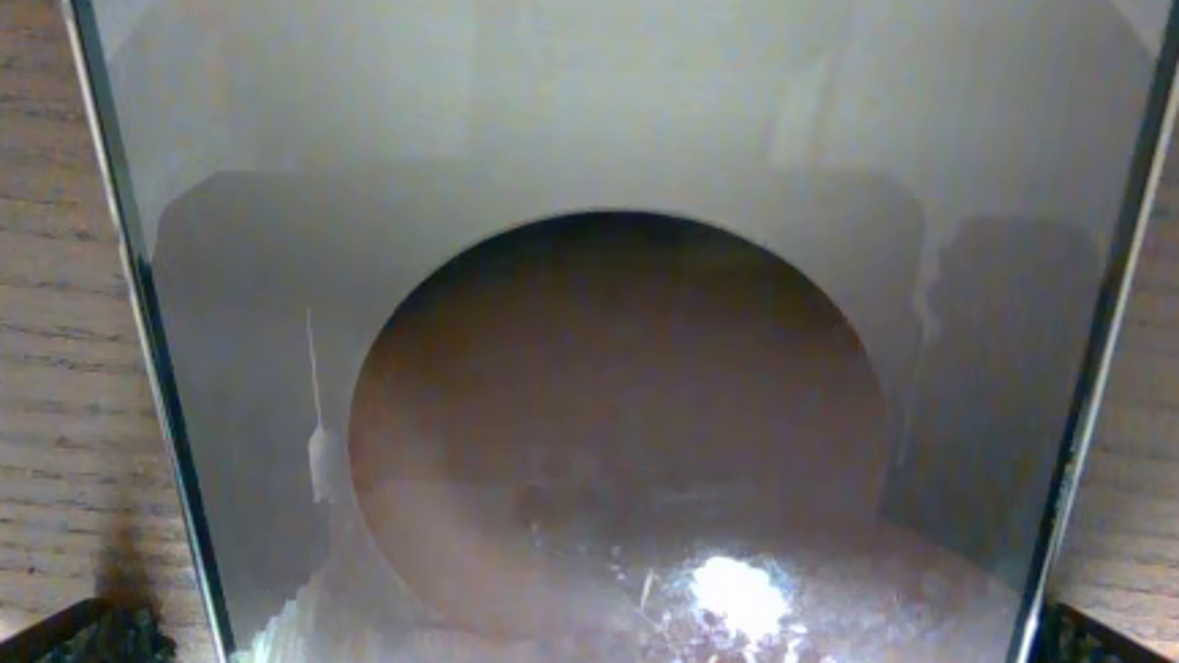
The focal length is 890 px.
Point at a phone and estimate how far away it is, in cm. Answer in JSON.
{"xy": [631, 150], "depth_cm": 6.9}
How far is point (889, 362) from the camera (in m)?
0.076
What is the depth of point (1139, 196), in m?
0.072
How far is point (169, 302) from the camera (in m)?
0.075
